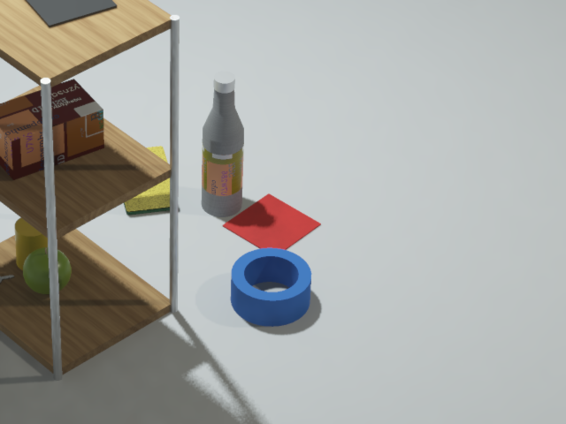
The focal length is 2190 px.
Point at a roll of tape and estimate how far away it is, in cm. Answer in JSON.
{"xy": [269, 302], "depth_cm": 299.4}
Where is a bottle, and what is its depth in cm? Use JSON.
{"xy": [223, 151], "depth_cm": 312.4}
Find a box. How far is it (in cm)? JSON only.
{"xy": [68, 129], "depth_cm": 285.1}
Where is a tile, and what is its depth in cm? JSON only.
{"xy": [271, 223], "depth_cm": 318.9}
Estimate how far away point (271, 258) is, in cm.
306.6
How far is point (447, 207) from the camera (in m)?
3.24
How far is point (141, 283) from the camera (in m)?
3.06
